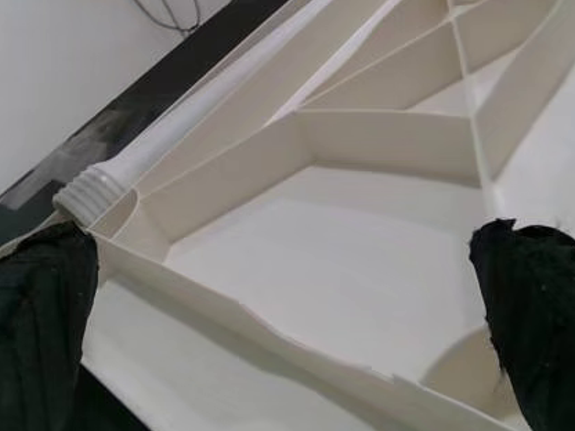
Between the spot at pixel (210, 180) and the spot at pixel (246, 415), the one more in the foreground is the spot at pixel (246, 415).
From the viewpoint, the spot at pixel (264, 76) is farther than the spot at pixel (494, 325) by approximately 280 mm.
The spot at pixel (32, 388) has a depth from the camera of 71 mm.
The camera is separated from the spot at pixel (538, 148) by 221 mm.
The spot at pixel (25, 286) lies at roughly 74 mm from the camera.
